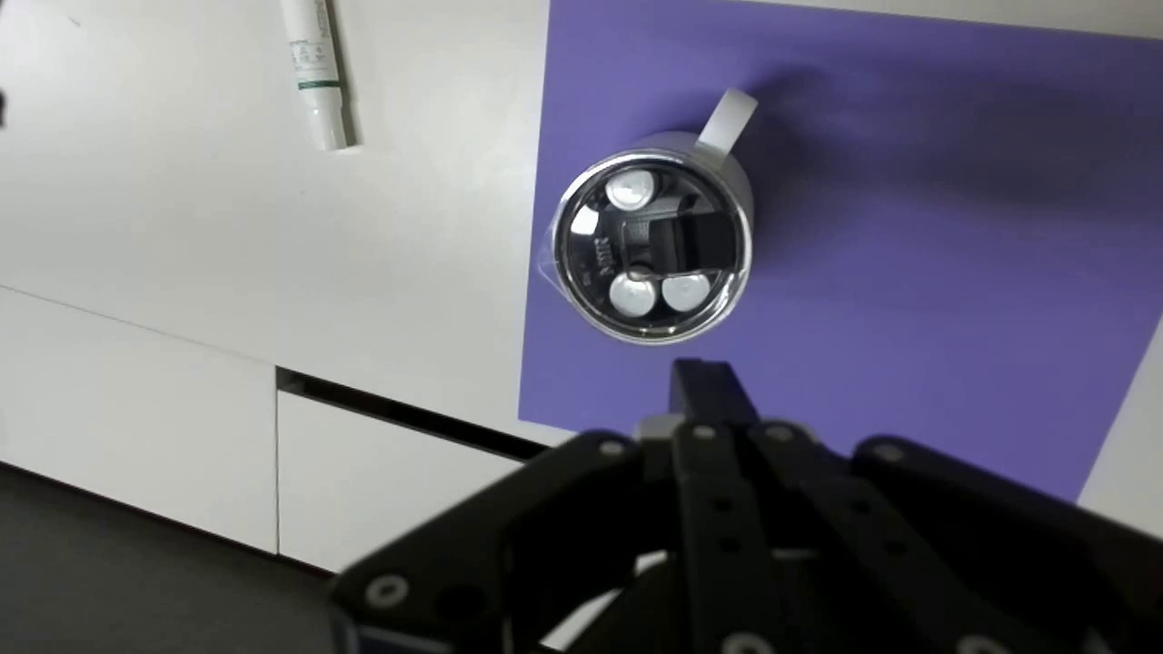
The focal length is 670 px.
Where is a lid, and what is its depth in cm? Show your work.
Position in the image: (650, 250)
Edge pixels: (553, 247), (750, 247)
Size in the image = 750 - 553 = 197 px
Real size: about 8.3 cm
Depth = focal length * real size / size in the image = 670 * 8.3 / 197 = 28.2 cm
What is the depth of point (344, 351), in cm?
45.8
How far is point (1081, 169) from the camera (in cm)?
31.6
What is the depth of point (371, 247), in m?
0.425
